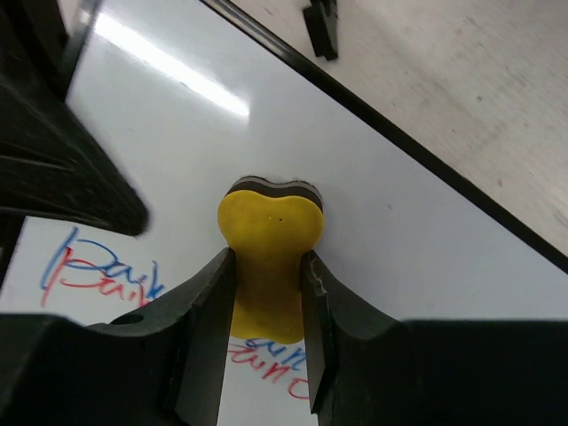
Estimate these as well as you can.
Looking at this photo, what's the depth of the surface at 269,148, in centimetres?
13.7
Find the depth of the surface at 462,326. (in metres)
0.034
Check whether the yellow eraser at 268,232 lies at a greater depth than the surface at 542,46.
no
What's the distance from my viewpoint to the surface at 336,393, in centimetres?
6.4
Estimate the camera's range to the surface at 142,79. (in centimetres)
12.9
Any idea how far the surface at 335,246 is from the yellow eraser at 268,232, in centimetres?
3.5
